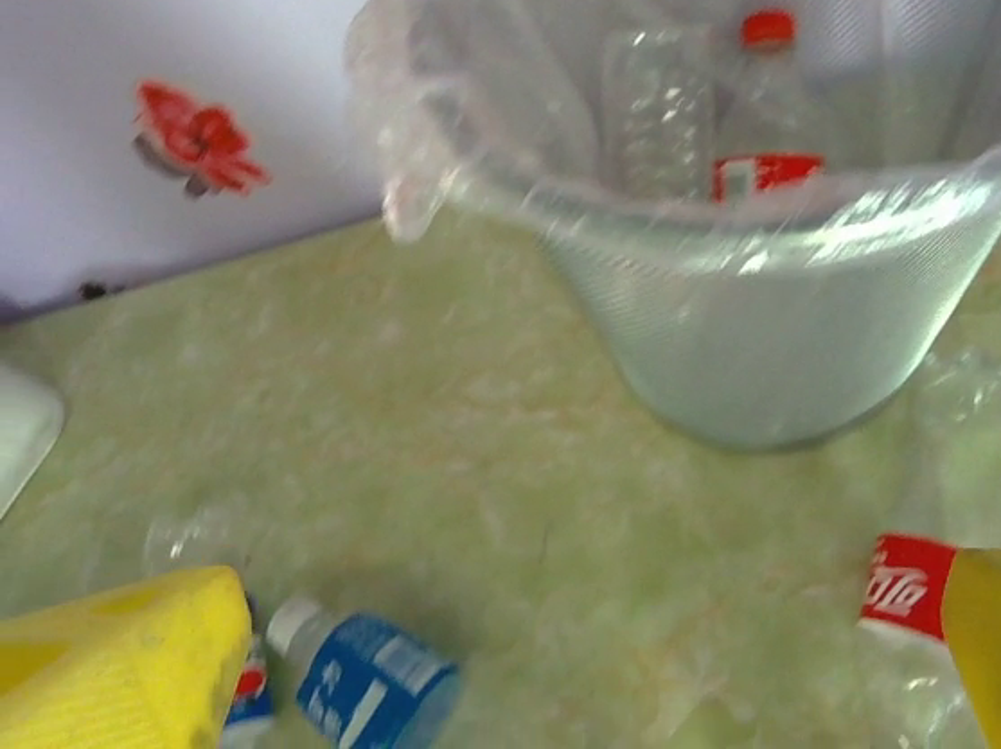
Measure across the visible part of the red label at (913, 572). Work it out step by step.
True span ≈ 4.3 cm
Opposite edges: (902, 627), (921, 539)
Span in the image = √((921 - 902)² + (627 - 539)²) = 90 px
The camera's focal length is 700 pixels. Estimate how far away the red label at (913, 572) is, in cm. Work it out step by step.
Distance = focal length · true span / span in the image = 700 · 4.3 / 90 = 33.4 cm
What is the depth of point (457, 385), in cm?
51.5
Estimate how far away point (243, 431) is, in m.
0.537
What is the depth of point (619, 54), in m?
0.396
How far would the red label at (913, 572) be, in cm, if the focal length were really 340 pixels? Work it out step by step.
Distance = focal length · true span / span in the image = 340 · 4.3 / 90 = 16.2 cm
